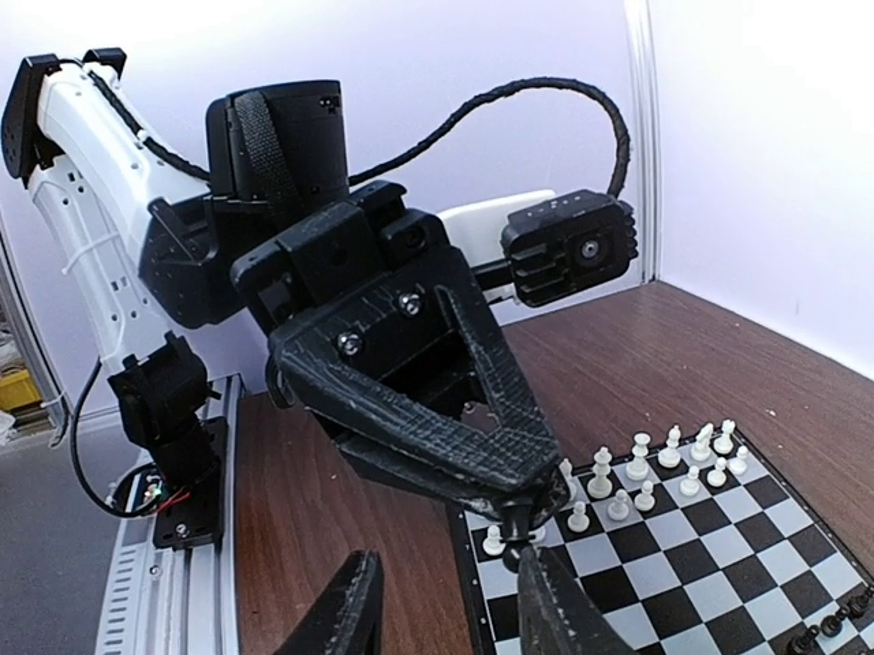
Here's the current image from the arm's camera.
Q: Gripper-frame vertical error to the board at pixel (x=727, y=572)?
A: The TCP, moving up or down in the tool frame to center on the board at pixel (x=727, y=572), needs to go 16.2 centimeters down.
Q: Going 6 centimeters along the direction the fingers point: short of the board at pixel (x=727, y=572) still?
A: yes
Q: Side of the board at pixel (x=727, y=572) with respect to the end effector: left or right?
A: Relative to my fingers, the board at pixel (x=727, y=572) is on my right.
